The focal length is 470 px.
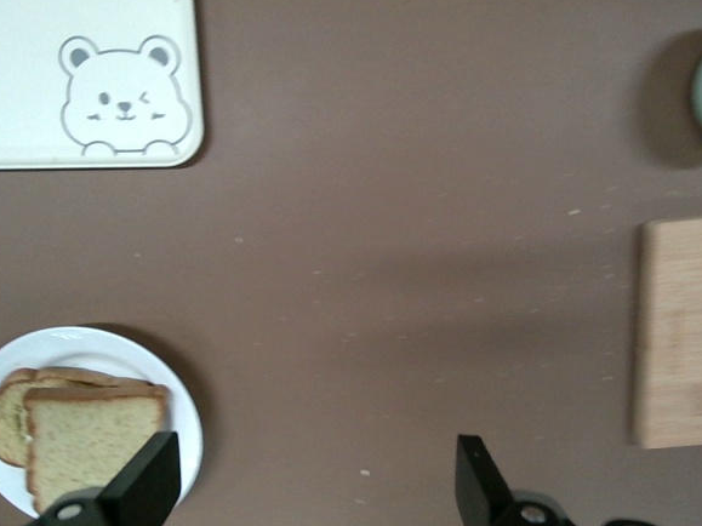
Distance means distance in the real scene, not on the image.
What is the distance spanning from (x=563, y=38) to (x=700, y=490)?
1.633 ft

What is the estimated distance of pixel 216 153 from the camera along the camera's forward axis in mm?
437

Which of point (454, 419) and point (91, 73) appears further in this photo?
point (454, 419)

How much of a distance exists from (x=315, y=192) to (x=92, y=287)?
0.789 ft

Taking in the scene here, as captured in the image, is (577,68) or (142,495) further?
(577,68)

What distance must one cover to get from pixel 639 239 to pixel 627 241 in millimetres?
12

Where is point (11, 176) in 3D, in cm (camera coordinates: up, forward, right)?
(8.1, 44.1, -31.9)

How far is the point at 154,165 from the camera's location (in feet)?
1.426

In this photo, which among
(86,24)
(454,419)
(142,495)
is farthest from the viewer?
(454,419)

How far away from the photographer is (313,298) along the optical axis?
46.3cm

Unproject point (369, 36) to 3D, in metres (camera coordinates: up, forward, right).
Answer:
(0.200, 0.419, 0.016)

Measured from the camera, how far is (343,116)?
0.431 meters

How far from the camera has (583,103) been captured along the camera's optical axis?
0.429 metres

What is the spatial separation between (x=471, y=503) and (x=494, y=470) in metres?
0.012

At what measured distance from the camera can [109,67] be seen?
420mm

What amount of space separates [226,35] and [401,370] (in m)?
0.356

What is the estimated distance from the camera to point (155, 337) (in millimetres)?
471

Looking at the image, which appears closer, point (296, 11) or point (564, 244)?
point (296, 11)

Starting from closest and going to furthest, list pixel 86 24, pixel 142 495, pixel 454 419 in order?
1. pixel 142 495
2. pixel 86 24
3. pixel 454 419

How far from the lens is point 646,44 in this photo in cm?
41.9

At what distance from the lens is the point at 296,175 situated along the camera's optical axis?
0.441 m

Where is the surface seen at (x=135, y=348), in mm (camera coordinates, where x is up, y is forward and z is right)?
(-80, 438, -203)

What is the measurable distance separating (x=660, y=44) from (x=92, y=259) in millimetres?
563
